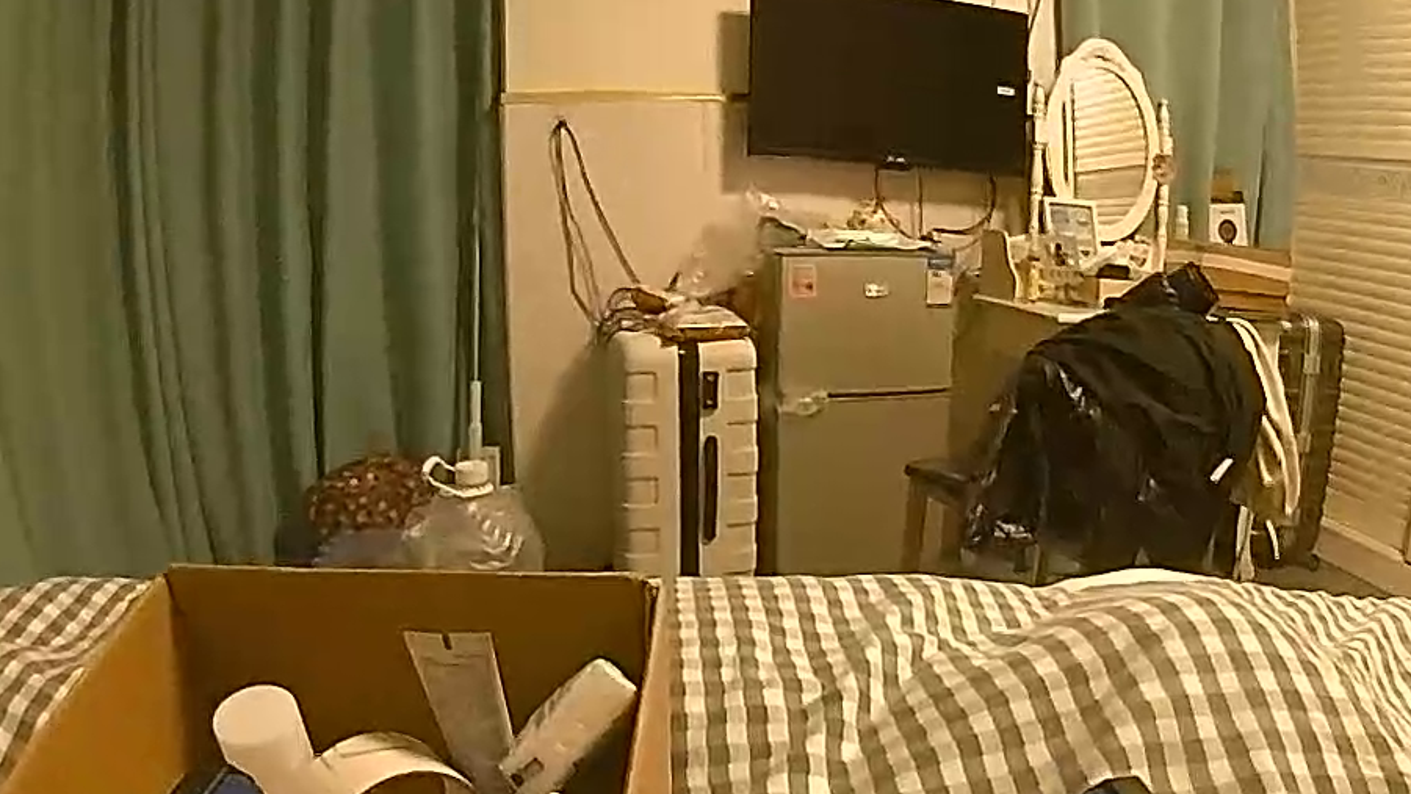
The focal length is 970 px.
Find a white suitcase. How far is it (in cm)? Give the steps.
Pixel: (685, 397)
Edge pixels: (620, 453), (757, 451)
Size in the image = √((757 − 620)² + (453 − 451)²) = 137 px
Physical size ≈ 27.0 cm
Distance = focal length × physical size / size in the image = 970 × 27.0 / 137 = 191.2 cm
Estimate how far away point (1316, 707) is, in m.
0.329
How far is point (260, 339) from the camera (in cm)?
217.5
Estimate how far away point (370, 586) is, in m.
0.370
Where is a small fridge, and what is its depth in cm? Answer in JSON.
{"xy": [849, 324], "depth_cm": 192.5}
